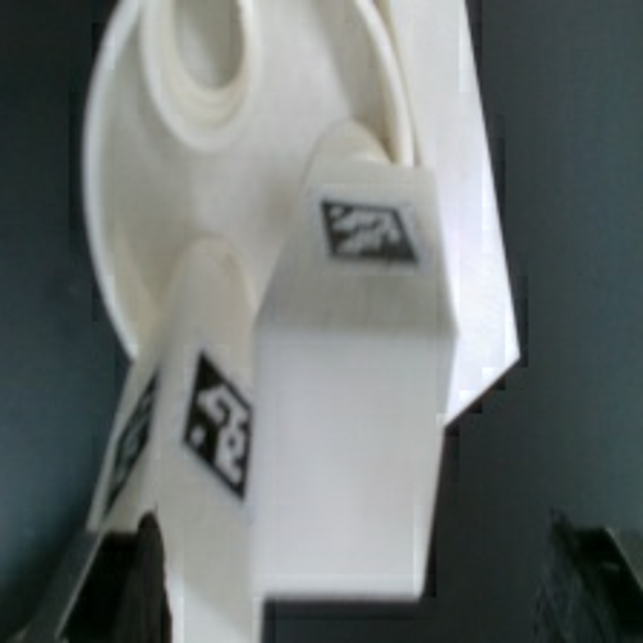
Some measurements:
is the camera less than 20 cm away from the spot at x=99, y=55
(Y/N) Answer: Y
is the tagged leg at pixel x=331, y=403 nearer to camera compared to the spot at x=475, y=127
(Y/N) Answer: Y
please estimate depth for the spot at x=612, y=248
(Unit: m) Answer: 0.205 m
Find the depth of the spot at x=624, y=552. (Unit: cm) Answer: 7.4 cm
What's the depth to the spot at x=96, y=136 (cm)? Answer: 13.1 cm
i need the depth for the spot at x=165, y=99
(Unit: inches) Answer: 5.1 in
